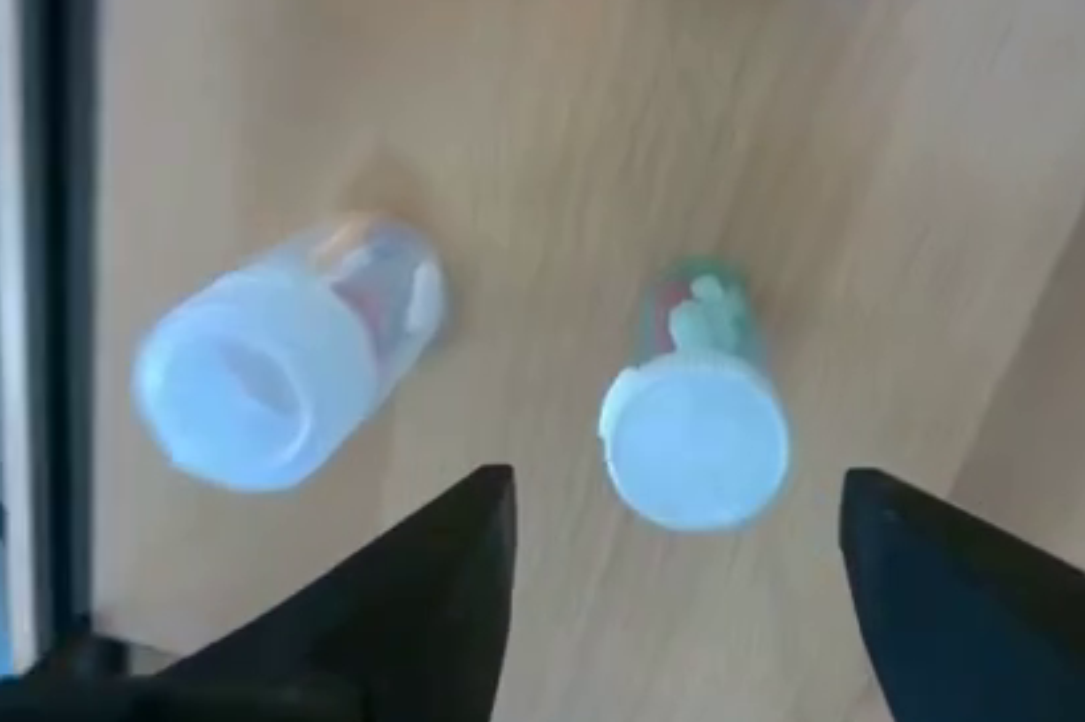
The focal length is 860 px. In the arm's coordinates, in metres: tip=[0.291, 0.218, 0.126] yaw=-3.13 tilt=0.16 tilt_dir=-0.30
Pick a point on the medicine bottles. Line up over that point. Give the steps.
Medicine bottles: pixel (693, 410)
Going straight down, the gripper lands at: (691, 457)
Gap right in the image ≈ 0.000 m
Gap up in the image ≈ 0.007 m
Image right, in the arm's axes = (cos(yaw), sin(yaw)) = (cos(-3.13), sin(-3.13)) = (-1.000, -0.012)
Image up, in the arm's axes = (-sin(yaw), cos(yaw)) = (0.012, -1.000)
Move = gap right × image right + gap up × image up = 0.000 × (-1.000, -0.012) + 0.007 × (0.012, -1.000) = (0.000, -0.007) m
Goal = tip + move = (0.291, 0.218) + (0.000, -0.007) = (0.291, 0.211) m
Distance to move = √(0.000² + (-0.007)²) = 0.007 m
Lined up already (within 0.02 m)? 0.007 < 0.02, so yes
